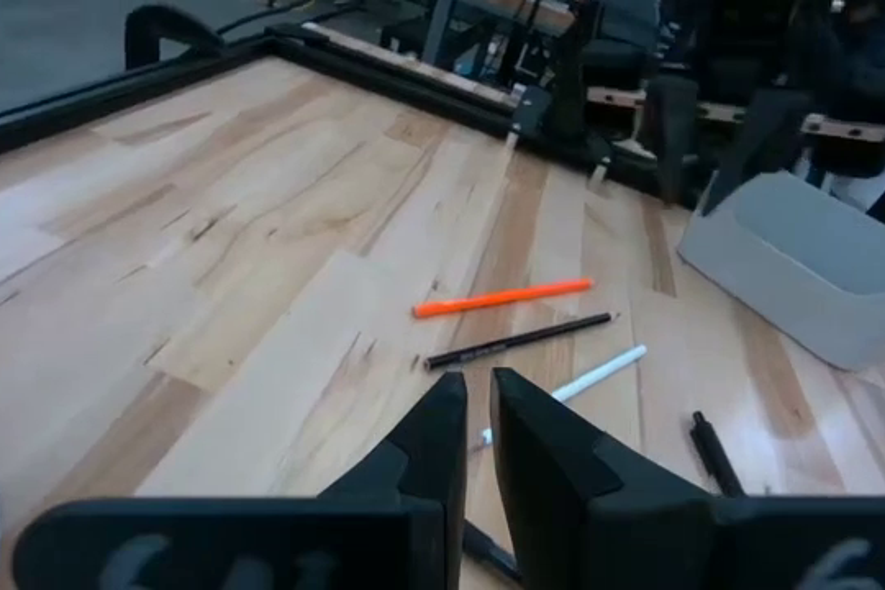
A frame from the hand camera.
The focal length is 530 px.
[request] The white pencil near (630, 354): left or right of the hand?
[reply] right
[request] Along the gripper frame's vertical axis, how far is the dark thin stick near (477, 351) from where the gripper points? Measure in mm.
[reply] 84 millimetres down
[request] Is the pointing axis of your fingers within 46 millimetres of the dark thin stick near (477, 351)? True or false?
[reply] false
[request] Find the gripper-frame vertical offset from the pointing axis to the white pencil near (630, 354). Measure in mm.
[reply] 104 millimetres down
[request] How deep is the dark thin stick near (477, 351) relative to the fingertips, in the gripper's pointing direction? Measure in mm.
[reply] about 196 millimetres
